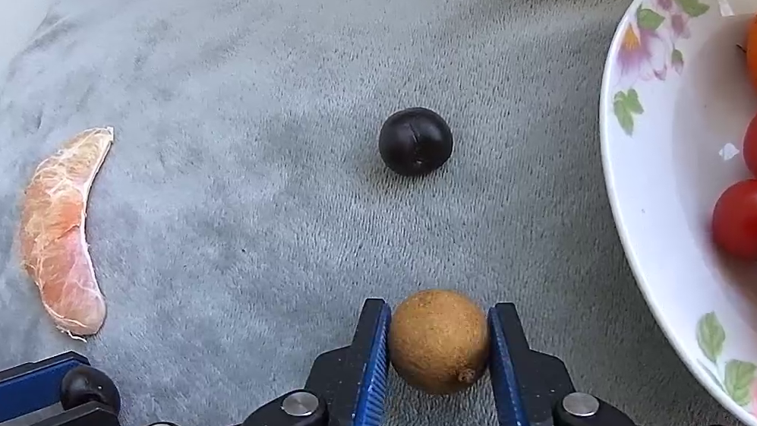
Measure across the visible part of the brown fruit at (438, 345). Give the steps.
Actual span ≈ 2.7 cm
Edges: (438, 289), (438, 394)
Span in the image = 394 - 289 = 105 px
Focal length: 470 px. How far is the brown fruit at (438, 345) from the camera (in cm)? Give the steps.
Depth = focal length · actual span / span in the image = 470 · 2.7 / 105 = 12.1 cm
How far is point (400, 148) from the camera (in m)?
0.145
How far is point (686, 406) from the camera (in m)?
0.111
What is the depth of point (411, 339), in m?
0.111
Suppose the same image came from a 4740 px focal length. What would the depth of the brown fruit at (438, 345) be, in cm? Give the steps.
Depth = focal length · actual span / span in the image = 4740 · 2.7 / 105 = 121.9 cm
